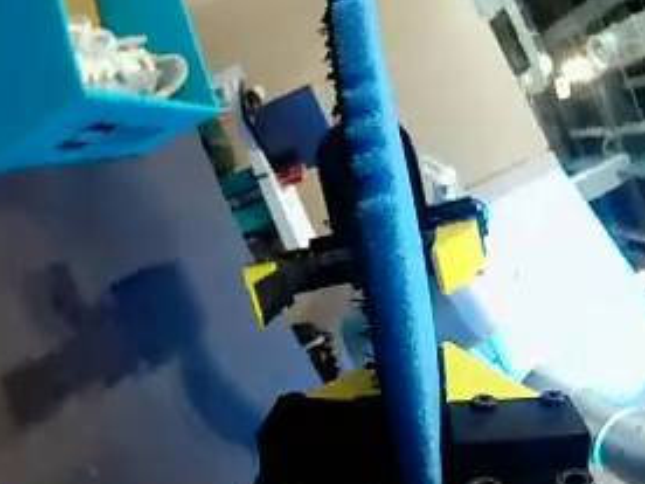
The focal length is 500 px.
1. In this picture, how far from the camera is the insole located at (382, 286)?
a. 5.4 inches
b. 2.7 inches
b
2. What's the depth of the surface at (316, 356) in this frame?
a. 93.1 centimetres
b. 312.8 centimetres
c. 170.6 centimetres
c
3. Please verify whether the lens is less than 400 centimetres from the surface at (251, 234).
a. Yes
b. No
a
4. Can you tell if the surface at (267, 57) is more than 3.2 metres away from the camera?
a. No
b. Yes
a
